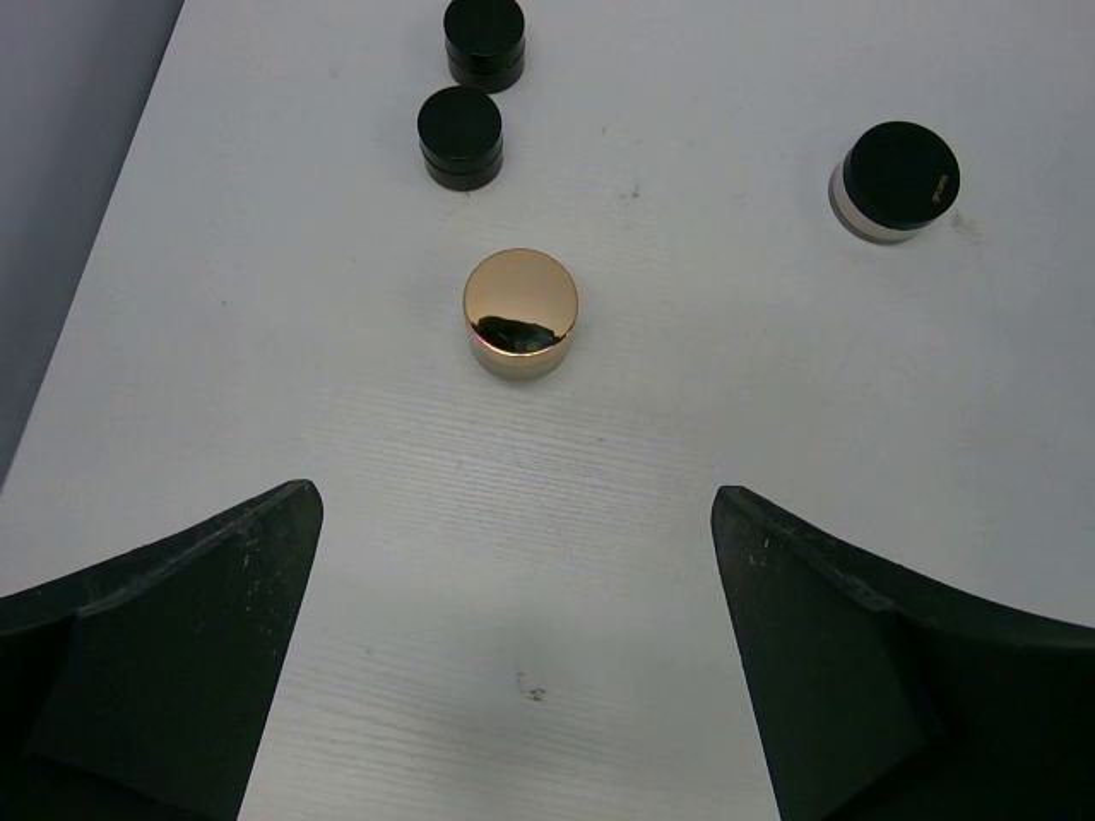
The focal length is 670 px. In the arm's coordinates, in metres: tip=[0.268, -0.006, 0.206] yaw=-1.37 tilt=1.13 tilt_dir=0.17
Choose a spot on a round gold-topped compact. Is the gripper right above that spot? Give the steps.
Round gold-topped compact: pixel (519, 295)
Spot straight below the gripper: (507, 547)
Gap right in the picture ≈ 0.004 m
Gap up in the picture ≈ 0.115 m
Picture right, in the arm's axes = (cos(yaw), sin(yaw)) = (cos(-1.37), sin(-1.37)) = (0.199, -0.980)
Picture up, in the arm's axes = (-sin(yaw), cos(yaw)) = (0.980, 0.199)
Move = gap right * picture right + gap up * picture up = 0.004 * (0.199, -0.980) + 0.115 * (0.980, 0.199) = (0.113, 0.019) m
Target = tip + move = (0.268, -0.006) + (0.113, 0.019) = (0.381, 0.013) m
Distance to move = sqrt(0.113^2 + 0.019^2) = 0.115 m
Lined up (within 0.02 m)? 0.115 >= 0.02, so no
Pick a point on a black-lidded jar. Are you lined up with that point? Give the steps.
Black-lidded jar: pixel (485, 29)
Spot straight below the gripper: (507, 547)
Gap right in the picture ≈ -0.017 m
Gap up in the picture ≈ 0.274 m
Picture right, in the arm's axes = (cos(yaw), sin(yaw)) = (cos(-1.37), sin(-1.37)) = (0.199, -0.980)
Picture up, in the arm's axes = (-sin(yaw), cos(yaw)) = (0.980, 0.199)
Move = gap right * picture right + gap up * picture up = -0.017 * (0.199, -0.980) + 0.274 * (0.980, 0.199) = (0.265, 0.071) m
Target = tip + move = (0.268, -0.006) + (0.265, 0.071) = (0.533, 0.065) m
Distance to move = sqrt(0.265^2 + 0.071^2) = 0.274 m
Lined up (within 0.02 m)? 0.274 >= 0.02, so no
